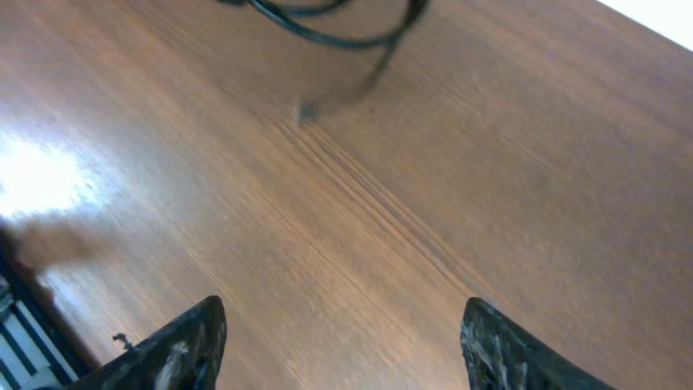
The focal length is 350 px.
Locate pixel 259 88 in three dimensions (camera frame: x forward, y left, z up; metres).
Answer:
(0.458, 0.110, 0.137)

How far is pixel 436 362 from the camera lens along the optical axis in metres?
0.35

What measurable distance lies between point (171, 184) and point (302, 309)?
0.722 ft

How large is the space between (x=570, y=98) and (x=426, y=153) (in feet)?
0.63

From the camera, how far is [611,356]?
1.129 ft

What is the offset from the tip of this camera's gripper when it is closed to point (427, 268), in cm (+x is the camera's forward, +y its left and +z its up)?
(28.5, -9.0, -4.6)

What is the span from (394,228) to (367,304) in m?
0.09

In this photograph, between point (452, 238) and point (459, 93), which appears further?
point (459, 93)

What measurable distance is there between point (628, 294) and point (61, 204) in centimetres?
65.4

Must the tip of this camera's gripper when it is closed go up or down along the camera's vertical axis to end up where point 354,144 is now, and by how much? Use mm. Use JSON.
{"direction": "up", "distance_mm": 94}

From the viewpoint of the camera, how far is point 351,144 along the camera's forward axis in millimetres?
427

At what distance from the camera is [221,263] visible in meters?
0.40

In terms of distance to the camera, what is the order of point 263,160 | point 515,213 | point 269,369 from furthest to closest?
1. point 263,160
2. point 515,213
3. point 269,369

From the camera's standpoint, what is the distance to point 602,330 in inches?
13.82

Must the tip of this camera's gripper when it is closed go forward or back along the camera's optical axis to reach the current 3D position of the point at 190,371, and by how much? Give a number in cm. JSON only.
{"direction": "back", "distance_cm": 2.0}

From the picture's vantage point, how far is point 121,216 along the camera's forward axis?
0.42m

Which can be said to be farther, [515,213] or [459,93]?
[459,93]

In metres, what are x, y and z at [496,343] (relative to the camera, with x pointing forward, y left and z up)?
(0.073, -0.032, -0.031)

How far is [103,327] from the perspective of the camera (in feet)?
1.27

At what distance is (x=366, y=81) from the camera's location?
450 millimetres

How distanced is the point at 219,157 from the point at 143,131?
112 millimetres

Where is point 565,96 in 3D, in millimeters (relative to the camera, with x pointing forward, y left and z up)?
(427, -272, 118)

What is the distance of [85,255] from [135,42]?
0.976 feet

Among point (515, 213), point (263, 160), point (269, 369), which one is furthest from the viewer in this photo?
point (263, 160)

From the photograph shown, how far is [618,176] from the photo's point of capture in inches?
15.56

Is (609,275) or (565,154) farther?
(565,154)

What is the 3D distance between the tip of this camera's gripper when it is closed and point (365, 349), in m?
0.29
